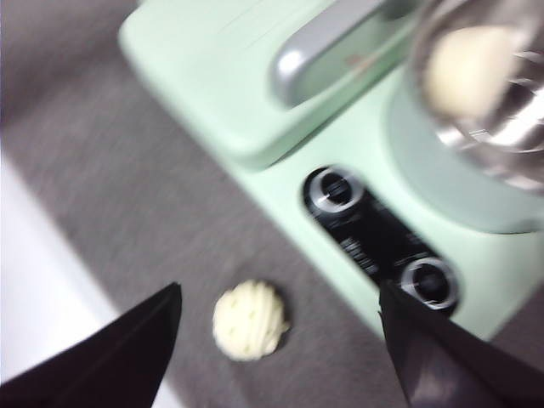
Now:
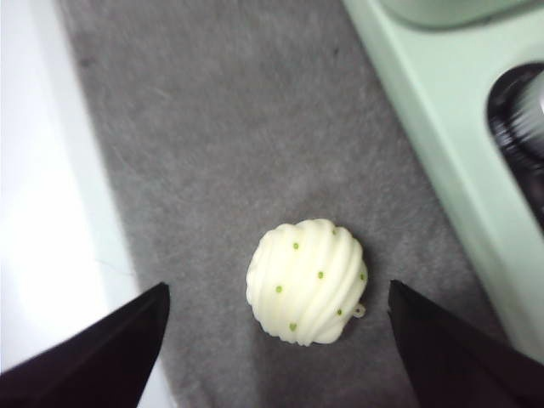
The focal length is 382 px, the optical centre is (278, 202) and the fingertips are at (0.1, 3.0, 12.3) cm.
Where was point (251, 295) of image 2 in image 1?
[218, 341]
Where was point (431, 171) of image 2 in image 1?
[289, 240]
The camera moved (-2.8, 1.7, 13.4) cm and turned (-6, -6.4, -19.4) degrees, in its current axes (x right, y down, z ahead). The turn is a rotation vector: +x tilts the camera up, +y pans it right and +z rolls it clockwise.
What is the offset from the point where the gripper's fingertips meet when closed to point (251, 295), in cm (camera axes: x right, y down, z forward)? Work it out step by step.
In image 1: (218, 341)
Lens distortion: small
Without the rotation = (218, 341) rotated by (6, 6.4, 19.4) degrees = (227, 277)
Parallax in x = 227 - 251 = -24 px
Pixels from centre = 227 - 278 = -51 px
Depth = (focal length * move right - pixels from centre * move ahead) / parallax = (382 * (-2.8) - (-51) * 13.4) / (-24) = (-1069.6 - (-683.4)) / (-24) = -386.2 / (-24) = 16.1 cm
Right of the camera = (x - centre x) * depth / focal length = (251 - 278) * 16.1 / 382 = -1.1 cm
Down from the camera = (y - centre y) * depth / focal length = (295 - 202) * 16.1 / 382 = 3.9 cm
Offset = (right, down, depth) - fingertips = (-1.1, 3.9, 16.1) - (0.1, 3.0, 12.3) = (-1.2, 0.9, 3.8) cm
Would closing now pinch that exact spot? no
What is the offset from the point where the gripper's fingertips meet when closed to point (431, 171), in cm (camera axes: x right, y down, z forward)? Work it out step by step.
In image 1: (289, 240)
Lens distortion: small
Without the rotation = (289, 240) rotated by (6, 6.4, 19.4) degrees = (324, 209)
Parallax in x = 324 - 431 = -107 px
Pixels from centre = 324 - 278 = 46 px
Depth = (focal length * move right - pixels from centre * move ahead) / parallax = (382 * (-2.8) - 46 * 13.4) / (-107) = (-1069.6 - 616.4) / (-107) = -1686 / (-107) = 15.8 cm
Right of the camera = (x - centre x) * depth / focal length = (431 - 278) * 15.8 / 382 = 6.3 cm
Down from the camera = (y - centre y) * depth / focal length = (171 - 202) * 15.8 / 382 = -1.3 cm
Offset = (right, down, depth) - fingertips = (6.3, -1.3, 15.8) - (0.1, 3.0, 12.3) = (6.2, -4.3, 3.5) cm
Would closing now pinch that exact spot? no
